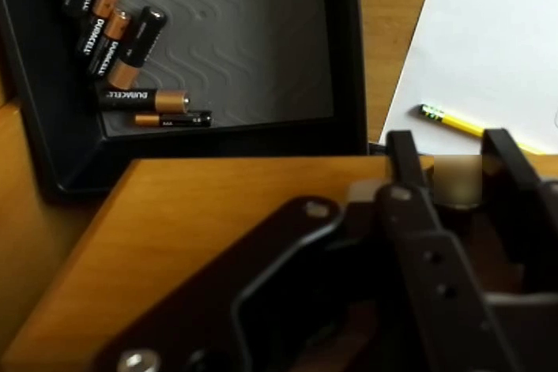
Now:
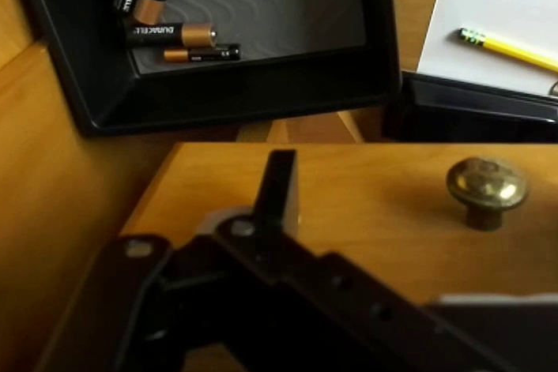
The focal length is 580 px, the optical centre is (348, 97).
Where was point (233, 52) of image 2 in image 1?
[204, 119]
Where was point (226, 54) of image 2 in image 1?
[197, 121]
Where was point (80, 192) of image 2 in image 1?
[37, 256]
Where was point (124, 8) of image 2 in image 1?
[99, 72]
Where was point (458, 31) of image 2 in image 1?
[419, 107]
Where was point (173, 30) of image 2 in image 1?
[147, 95]
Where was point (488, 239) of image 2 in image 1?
hidden
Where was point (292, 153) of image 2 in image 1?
on the gripper
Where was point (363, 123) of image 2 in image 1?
hidden
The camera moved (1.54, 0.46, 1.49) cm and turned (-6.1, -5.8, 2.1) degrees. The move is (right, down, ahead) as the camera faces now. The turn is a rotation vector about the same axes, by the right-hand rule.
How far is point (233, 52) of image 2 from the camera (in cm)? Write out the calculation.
In image 1: (204, 119)
Lens distortion: small
With the camera's turn undone = (204, 119) rotated by (6.1, 5.8, -2.1) degrees = (265, 61)
Parallax in x = 265 - 233 = 32 px
Pixels from centre = 265 - 348 = -83 px
Depth = (focal length * move right - pixels from centre * move ahead) / parallax = (580 * 1.54 - (-83) * 1.49) / 32 = (893.2 - (-123.67)) / 32 = 1016.87 / 32 = 31.8 cm
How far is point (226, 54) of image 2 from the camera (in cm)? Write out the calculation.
In image 1: (197, 121)
Lens distortion: small
With the camera's turn undone = (197, 121) rotated by (6.1, 5.8, -2.1) degrees = (258, 64)
Parallax in x = 258 - 226 = 32 px
Pixels from centre = 258 - 348 = -90 px
Depth = (focal length * move right - pixels from centre * move ahead) / parallax = (580 * 1.54 - (-90) * 1.49) / 32 = (893.2 - (-134.1)) / 32 = 1027.3 / 32 = 32.1 cm
